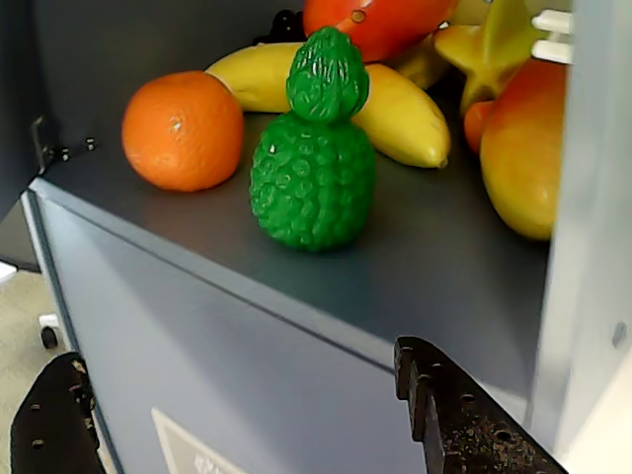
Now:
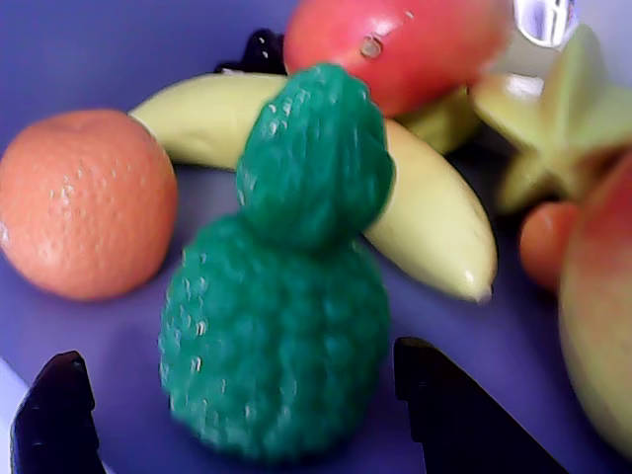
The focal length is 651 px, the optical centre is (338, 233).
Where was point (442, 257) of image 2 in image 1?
[414, 142]
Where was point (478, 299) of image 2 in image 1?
[438, 165]
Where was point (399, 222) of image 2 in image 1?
[387, 125]
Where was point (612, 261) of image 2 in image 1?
[500, 121]
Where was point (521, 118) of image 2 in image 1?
[462, 51]
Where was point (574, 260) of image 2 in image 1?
[485, 127]
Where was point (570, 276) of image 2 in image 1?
[483, 137]
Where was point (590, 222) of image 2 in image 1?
[493, 105]
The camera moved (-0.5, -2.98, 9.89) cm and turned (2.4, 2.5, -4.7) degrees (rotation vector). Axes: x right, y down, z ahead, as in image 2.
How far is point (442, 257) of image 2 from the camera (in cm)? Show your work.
Same point in image 1: (414, 142)
Lens distortion: small
Corrected for the turn = (414, 142) rotated by (-2.4, -2.5, 4.7) degrees = (391, 175)
Disparity in y = 175 - 257 = -82 px
Pixels from centre = 175 - 233 = -58 px
Depth = (focal length · move down - pixels from centre · move ahead) / disparity = (651 · (-2.98) - (-58) · 9.89) / (-82) = (-1939.98 - (-573.62)) / (-82) = -1366.36 / (-82) = 16.7 cm
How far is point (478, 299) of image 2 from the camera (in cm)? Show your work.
Same point in image 1: (438, 165)
Lens distortion: small
Corrected for the turn = (438, 165) rotated by (-2.4, -2.5, 4.7) degrees = (413, 200)
Disparity in y = 200 - 299 = -99 px
Pixels from centre = 200 - 233 = -33 px
Depth = (focal length · move down - pixels from centre · move ahead) / disparity = (651 · (-2.98) - (-33) · 9.89) / (-99) = (-1939.98 - (-326.37)) / (-99) = -1613.61 / (-99) = 16.3 cm
